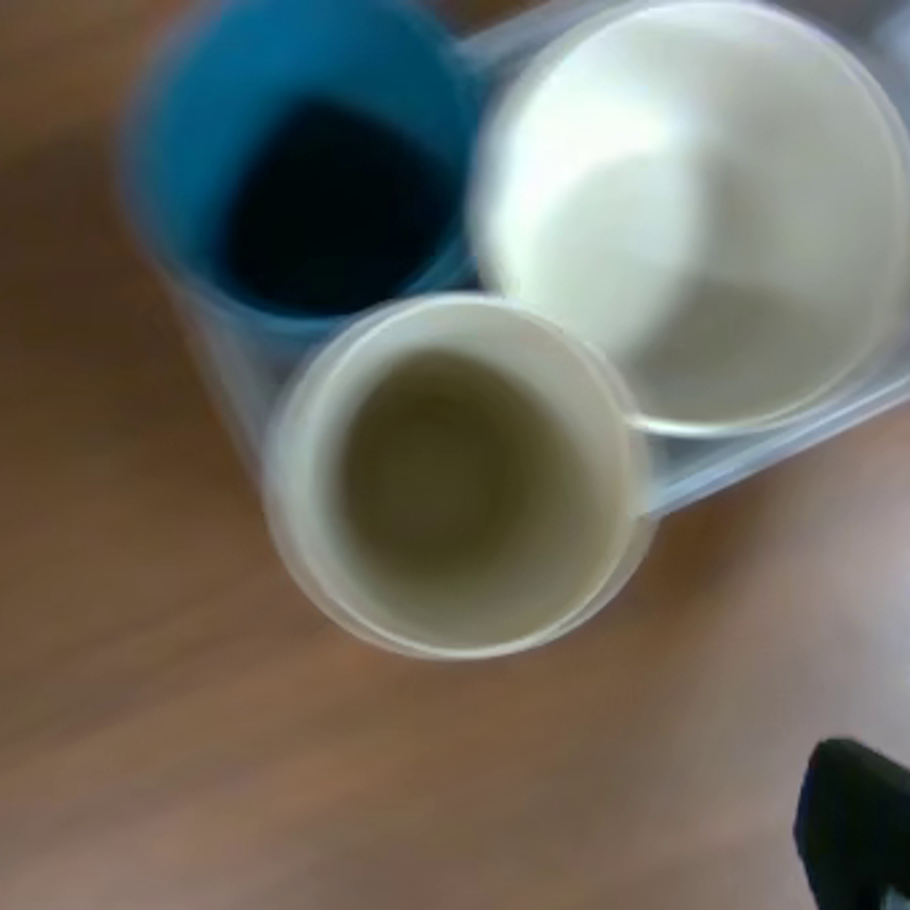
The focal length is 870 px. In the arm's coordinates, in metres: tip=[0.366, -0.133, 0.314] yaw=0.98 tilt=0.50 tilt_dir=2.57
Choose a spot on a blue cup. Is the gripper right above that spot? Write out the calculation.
Blue cup: at (305, 118)
Spot straight below the gripper: (395, 629)
Offset right in the picture ≈ -0.031 m
Offset up in the picture ≈ 0.157 m
Picture right, in the arm's axes = (cos(yaw), sin(yaw)) = (cos(0.98), sin(0.98)) = (0.557, 0.830)
Picture up, in the arm's axes = (-sin(yaw), cos(yaw)) = (-0.830, 0.557)
Move = offset right × picture right + offset up × picture up = -0.031 × (0.557, 0.830) + 0.157 × (-0.830, 0.557) = (-0.148, 0.062) m
Goal = tip + move = (0.366, -0.133) + (-0.148, 0.062) = (0.218, -0.071) m
Distance to move = √((-0.148)² + 0.062²) = 0.160 m
Lined up (within 0.02 m)? 0.160 ≥ 0.02, so no
